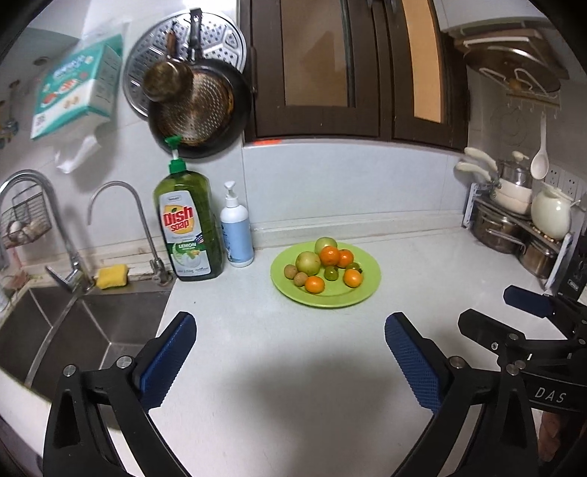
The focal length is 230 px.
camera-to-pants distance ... no pants in view
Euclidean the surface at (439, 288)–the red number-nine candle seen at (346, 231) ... not found
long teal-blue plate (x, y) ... not in frame
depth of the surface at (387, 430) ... 180 mm
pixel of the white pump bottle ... (235, 227)
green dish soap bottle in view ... YES
